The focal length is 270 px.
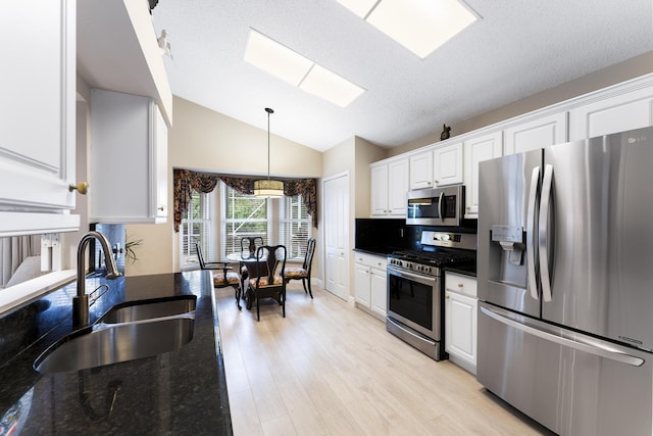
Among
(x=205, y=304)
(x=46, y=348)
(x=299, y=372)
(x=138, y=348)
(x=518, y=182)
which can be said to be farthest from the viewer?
(x=299, y=372)

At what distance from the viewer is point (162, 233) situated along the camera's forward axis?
4.15m

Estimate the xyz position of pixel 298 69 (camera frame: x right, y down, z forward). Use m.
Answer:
(-0.30, -1.60, 2.96)

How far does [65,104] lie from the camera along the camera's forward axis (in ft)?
2.06

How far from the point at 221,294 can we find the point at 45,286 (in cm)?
374

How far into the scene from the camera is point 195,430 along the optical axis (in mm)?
586

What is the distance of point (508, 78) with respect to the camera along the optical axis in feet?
7.66

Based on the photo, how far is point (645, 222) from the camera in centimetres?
132

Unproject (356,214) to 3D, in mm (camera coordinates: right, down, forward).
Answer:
(452, -46, 4105)

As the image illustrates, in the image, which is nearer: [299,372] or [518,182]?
[518,182]

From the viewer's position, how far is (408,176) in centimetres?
338

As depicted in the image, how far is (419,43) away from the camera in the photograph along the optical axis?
222cm

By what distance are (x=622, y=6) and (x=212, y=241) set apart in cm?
552

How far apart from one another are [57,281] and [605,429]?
2893mm

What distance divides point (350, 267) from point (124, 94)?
3.45 meters

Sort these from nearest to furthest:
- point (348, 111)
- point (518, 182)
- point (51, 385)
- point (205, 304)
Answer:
point (51, 385), point (205, 304), point (518, 182), point (348, 111)

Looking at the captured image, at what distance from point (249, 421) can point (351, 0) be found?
298cm

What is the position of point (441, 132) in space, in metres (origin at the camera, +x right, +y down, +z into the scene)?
(1.42, -1.06, 3.40)

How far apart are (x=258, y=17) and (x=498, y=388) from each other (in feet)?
11.1

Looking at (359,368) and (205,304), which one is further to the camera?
(359,368)

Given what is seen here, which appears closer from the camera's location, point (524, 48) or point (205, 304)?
point (205, 304)

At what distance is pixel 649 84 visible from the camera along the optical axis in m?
1.55

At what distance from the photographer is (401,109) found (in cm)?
312
